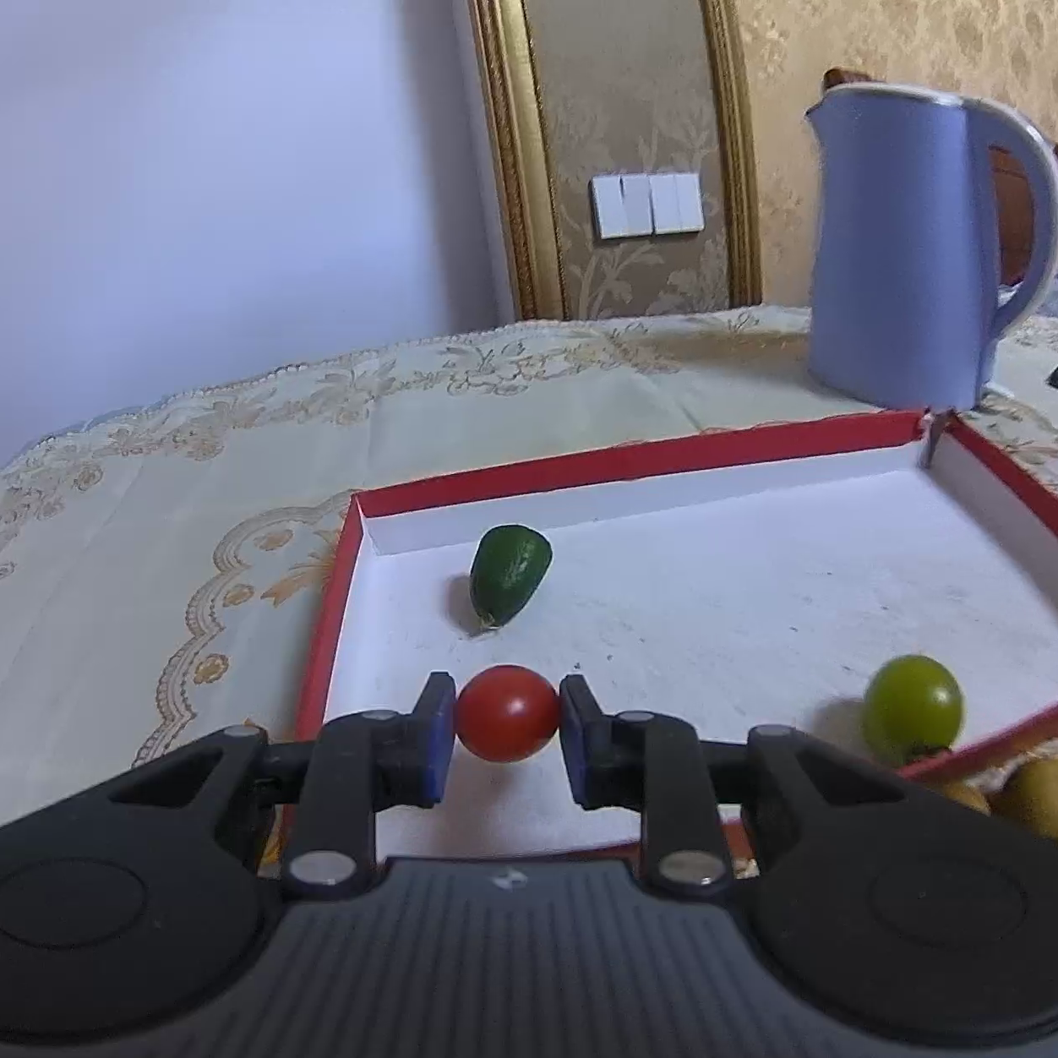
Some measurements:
Ranked by vertical place in the image, with rank 1 nearest the top edge, which of the blue kettle near [908, 318] or the dark green fruit near [514, 554] has the lower-numbered rank?
[a] the dark green fruit
[b] the blue kettle
b
Which side, left or right, should the arm veer to deliberately nudge the blue kettle near [908, 318]?
[a] right
[b] left
a
Suppose a haze effect is added that grows stronger toward the bottom of the picture; which of the dark green fruit near [514, 554] or the blue kettle near [908, 318] looks hazier?
[a] the dark green fruit
[b] the blue kettle
a
Dragging a cursor across the photo from the left edge to the right edge, which would it pass first, the round green fruit near [913, 700] or the red tomato near [504, 707]?
[a] the round green fruit
[b] the red tomato
b
To nest the red tomato near [504, 707] onto the round green fruit near [913, 700], which horizontal direction must the red tomato near [504, 707] move as the camera sees it: left or right?
[a] right
[b] left
a
Which side of the image centre is crowded by the blue kettle near [908, 318], right or left?
[a] right
[b] left
a
